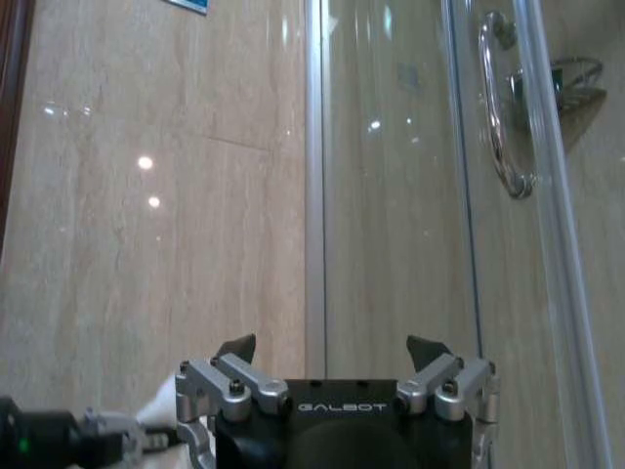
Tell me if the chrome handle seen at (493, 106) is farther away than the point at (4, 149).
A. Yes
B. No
B
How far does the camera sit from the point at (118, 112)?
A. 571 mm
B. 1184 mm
A
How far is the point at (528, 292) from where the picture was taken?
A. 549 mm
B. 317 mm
B
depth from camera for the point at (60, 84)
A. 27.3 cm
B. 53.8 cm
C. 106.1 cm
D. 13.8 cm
B
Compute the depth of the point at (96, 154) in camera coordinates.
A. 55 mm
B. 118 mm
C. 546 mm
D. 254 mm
C
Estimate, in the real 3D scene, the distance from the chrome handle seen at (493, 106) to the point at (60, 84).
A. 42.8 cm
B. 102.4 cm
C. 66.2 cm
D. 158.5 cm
C
